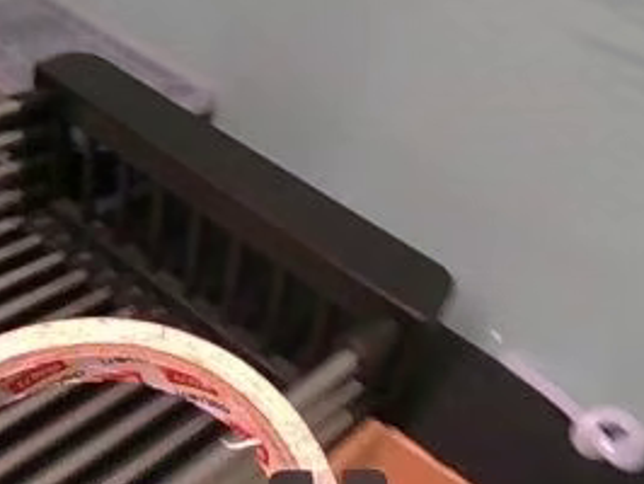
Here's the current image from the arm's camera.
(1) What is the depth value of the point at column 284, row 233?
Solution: It's about 0.350 meters away.
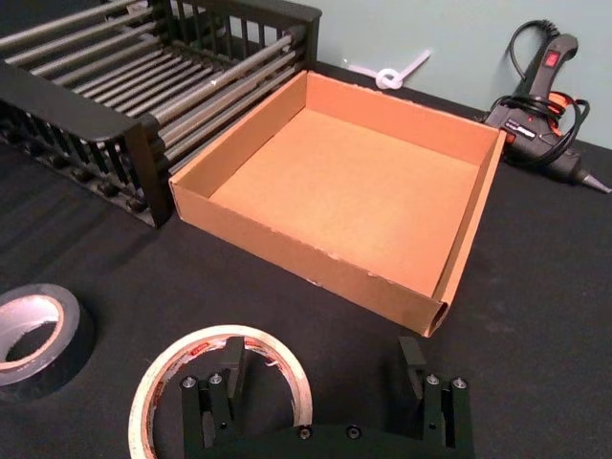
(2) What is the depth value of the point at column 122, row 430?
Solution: It's about 0.190 meters away.
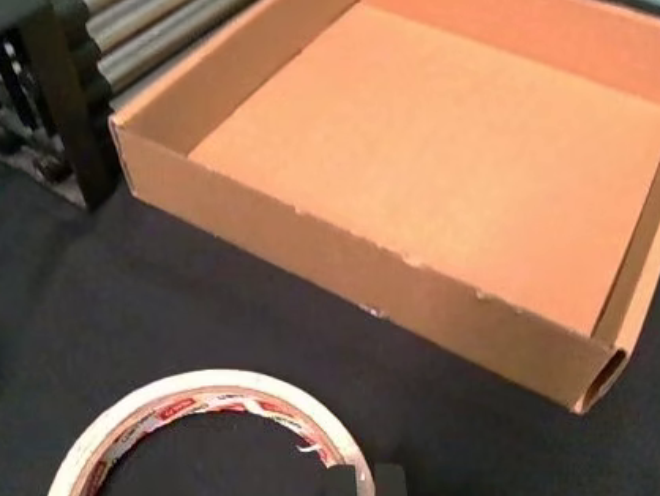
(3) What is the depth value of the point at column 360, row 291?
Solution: It's about 0.225 meters away.
